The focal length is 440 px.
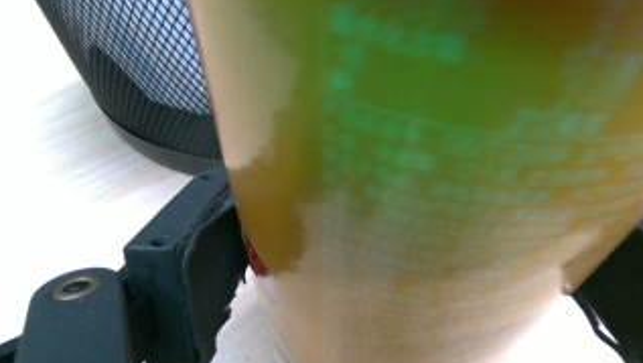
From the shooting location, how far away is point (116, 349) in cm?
5.4

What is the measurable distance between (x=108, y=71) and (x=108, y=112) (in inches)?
1.35

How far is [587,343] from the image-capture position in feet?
0.534

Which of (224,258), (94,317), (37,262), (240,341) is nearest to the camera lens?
(94,317)

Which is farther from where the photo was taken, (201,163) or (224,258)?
(201,163)

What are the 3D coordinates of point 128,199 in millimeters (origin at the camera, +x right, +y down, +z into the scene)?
(-89, 8, 214)

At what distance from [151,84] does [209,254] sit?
0.409 feet

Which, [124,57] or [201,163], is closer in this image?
[124,57]

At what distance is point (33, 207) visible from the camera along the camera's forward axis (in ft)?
0.696

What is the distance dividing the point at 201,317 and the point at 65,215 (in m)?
0.164

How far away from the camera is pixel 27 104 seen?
258mm

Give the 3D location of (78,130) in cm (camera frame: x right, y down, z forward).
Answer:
(-12.8, -2.7, 24.4)

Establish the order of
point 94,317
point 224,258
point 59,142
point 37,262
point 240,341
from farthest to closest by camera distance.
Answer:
1. point 59,142
2. point 37,262
3. point 240,341
4. point 224,258
5. point 94,317

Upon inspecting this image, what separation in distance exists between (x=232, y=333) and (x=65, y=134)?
0.146 metres

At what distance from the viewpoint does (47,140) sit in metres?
0.239

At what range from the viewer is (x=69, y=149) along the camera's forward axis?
23.6cm

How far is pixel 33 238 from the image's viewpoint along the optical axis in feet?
0.661

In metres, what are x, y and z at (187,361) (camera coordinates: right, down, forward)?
(-0.021, 0.029, 0.074)

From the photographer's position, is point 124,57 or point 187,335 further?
point 124,57

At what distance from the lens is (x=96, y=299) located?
0.207 feet

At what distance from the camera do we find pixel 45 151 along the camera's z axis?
235 millimetres

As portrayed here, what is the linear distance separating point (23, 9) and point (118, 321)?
0.348 meters
